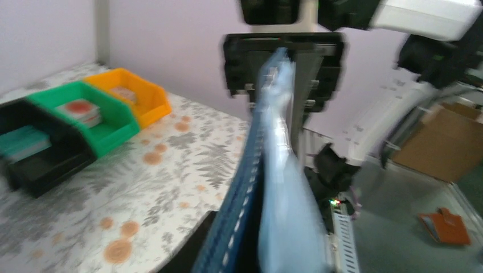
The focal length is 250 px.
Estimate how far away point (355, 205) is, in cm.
61.1
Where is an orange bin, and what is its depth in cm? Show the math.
Position in the image: (150, 105)
Edges: (108, 72), (162, 117)
Apparent size = sqrt((162 - 108)**2 + (117 - 72)**2) = 70 px
True size ~ 18.7 cm
Depth = focal length * true size / apparent size = 250 * 18.7 / 70 = 66.8 cm
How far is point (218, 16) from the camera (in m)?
0.72
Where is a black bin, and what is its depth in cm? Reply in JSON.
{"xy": [31, 174], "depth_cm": 38.6}
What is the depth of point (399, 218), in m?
0.64
